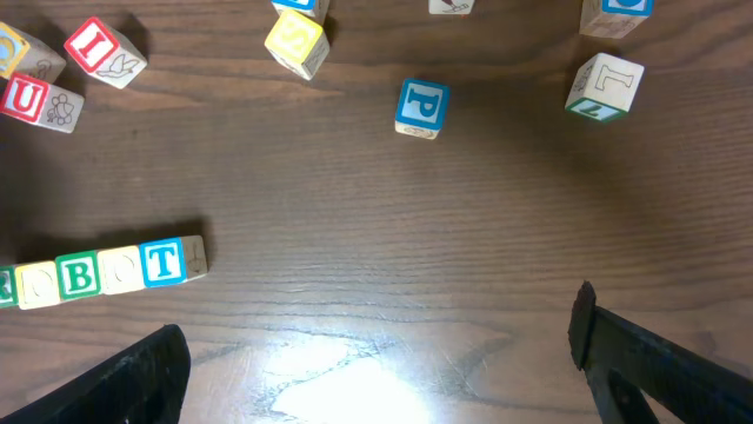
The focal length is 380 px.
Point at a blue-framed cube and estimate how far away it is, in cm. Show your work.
Pixel: (425, 95)
Edge pixels: (398, 103), (445, 114)
Size in the image = √((445 - 398)² + (114 - 103)²) = 48 px
Physical size ≈ 3.1 cm
Distance = focal length · physical size / size in the image = 380 · 3.1 / 48 = 24.5 cm
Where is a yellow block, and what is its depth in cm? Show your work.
Pixel: (297, 33)
Edge pixels: (275, 25), (312, 48)
Size in the image = √((312 - 275)² + (48 - 25)²) = 44 px
Physical size ≈ 2.9 cm
Distance = focal length · physical size / size in the image = 380 · 2.9 / 44 = 25.0 cm
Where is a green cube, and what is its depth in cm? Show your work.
Pixel: (79, 283)
Edge pixels: (75, 253), (81, 297)
Size in the image = √((81 - 75)² + (297 - 253)²) = 44 px
Physical size ≈ 3.0 cm
Distance = focal length · physical size / size in the image = 380 · 3.0 / 44 = 25.9 cm
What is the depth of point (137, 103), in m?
0.289
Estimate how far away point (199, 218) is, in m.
0.285
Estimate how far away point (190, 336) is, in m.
0.283
